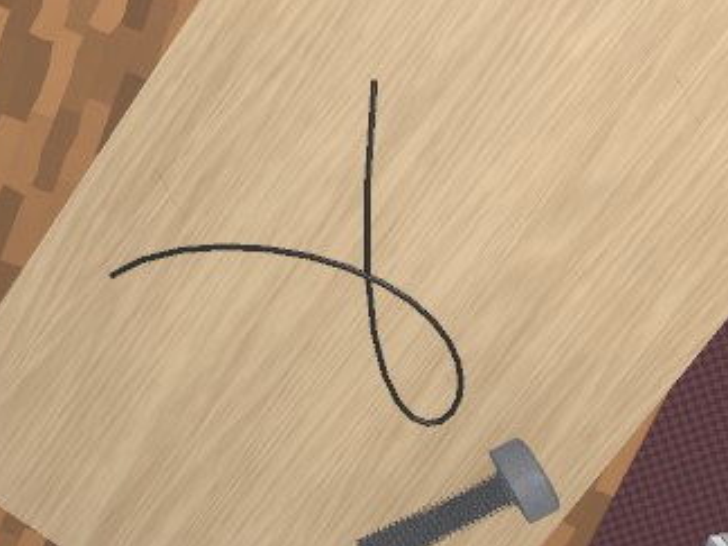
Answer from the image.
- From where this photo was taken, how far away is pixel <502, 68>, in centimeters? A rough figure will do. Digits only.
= 36
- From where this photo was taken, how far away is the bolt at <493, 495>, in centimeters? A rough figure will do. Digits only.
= 36
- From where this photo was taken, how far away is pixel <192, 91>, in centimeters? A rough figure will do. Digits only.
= 35
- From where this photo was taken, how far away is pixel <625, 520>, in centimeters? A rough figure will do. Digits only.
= 142
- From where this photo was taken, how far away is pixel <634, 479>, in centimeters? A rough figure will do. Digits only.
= 141
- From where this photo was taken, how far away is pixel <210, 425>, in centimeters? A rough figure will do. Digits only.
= 37
